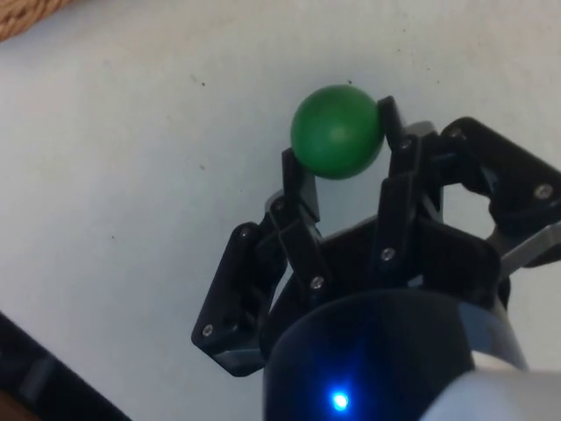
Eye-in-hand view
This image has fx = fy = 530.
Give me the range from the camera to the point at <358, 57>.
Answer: 33.2 centimetres.
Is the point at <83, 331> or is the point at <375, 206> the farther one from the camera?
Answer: The point at <83, 331>.
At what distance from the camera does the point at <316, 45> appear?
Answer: 33.0 centimetres.
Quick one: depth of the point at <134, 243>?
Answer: 45.9 centimetres.
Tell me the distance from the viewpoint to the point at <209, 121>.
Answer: 37.4 centimetres.
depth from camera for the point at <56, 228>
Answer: 45.8 centimetres.
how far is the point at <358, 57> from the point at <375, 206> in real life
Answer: 11.7 centimetres.
